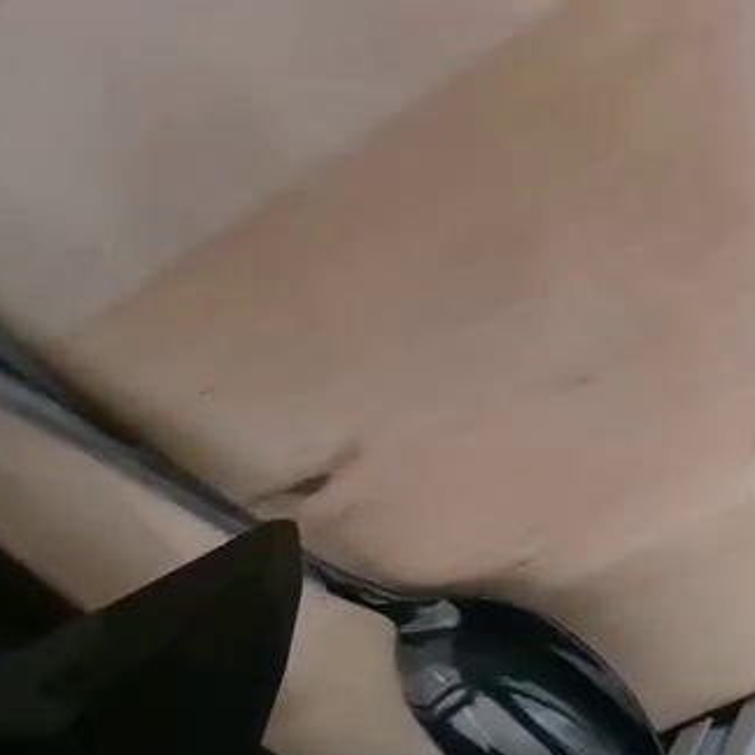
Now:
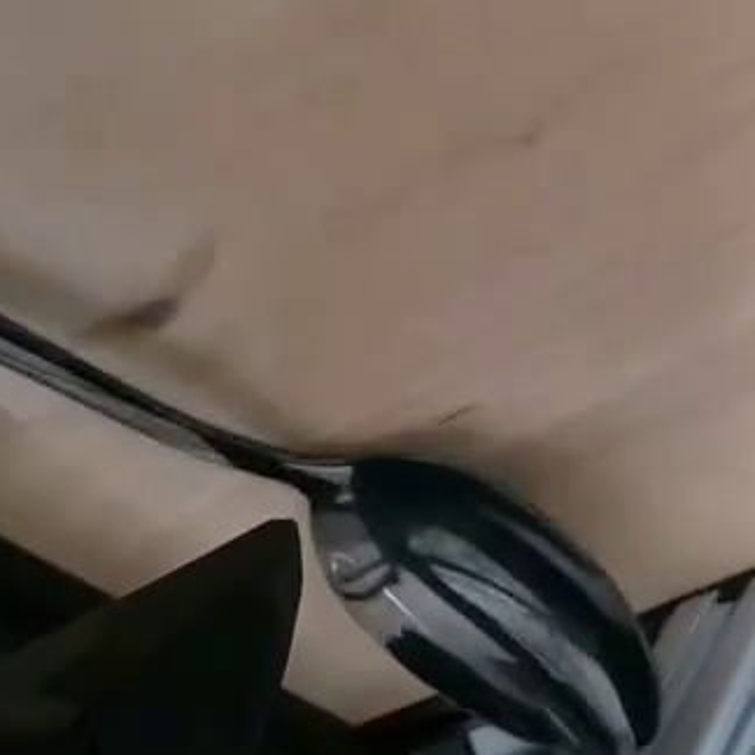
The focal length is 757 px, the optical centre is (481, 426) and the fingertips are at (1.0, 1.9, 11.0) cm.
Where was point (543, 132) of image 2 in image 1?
[594, 375]
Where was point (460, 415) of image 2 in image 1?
[519, 566]
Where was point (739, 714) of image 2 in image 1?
out of view
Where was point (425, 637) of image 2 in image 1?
[492, 748]
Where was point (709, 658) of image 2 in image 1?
out of view
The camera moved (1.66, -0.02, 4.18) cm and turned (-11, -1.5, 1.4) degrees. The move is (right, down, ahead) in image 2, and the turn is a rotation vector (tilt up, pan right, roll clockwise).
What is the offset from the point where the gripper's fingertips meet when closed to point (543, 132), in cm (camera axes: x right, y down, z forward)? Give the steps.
Same point in image 1: (594, 375)
Lens distortion: small
Without the rotation = (594, 375) rotated by (11, 1.5, -1.4) degrees = (615, 222)
Shift in y = 222 - 132 = 90 px
Pixels from centre = 222 - 426 = -204 px
Depth = (focal length · move down - pixels from centre · move ahead) / shift = (757 · (-0.02) - (-204) · 4.18) / 90 = (-15.14 - (-852.72)) / 90 = 837.58 / 90 = 9.3 cm
Right of the camera = (x - centre x) · depth / focal length = (543 - 481) · 9.3 / 757 = 0.8 cm
Down from the camera = (y - centre y) · depth / focal length = (132 - 426) · 9.3 / 757 = -3.6 cm
From the fingertips = (right, down, depth) - fingertips = (0.8, -3.6, 9.3) - (1.0, 1.9, 11.0) = (-0.2, -5.5, -1.7) cm
Between the fingers? no
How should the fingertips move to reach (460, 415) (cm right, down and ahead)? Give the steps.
Same point in image 1: (519, 566)
Lens distortion: small
Without the rotation = (519, 566) rotated by (11, 1.5, -1.4) degrees = (540, 418)
Shift in x = 540 - 460 = 80 px
Pixels from centre = 540 - 481 = 59 px
Depth = (focal length · move right - pixels from centre · move ahead) / shift = (757 · 1.66 - 59 · 4.18) / 80 = (1256.62 - 246.62) / 80 = 1010 / 80 = 12.6 cm
Right of the camera = (x - centre x) · depth / focal length = (460 - 481) · 12.6 / 757 = -0.3 cm
Down from the camera = (y - centre y) · depth / focal length = (415 - 426) · 12.6 / 757 = -0.2 cm
From the fingertips = (right, down, depth) - fingertips = (-0.3, -0.2, 12.6) - (1.0, 1.9, 11.0) = (-1.3, -2.1, 1.6) cm
Between the fingers? no
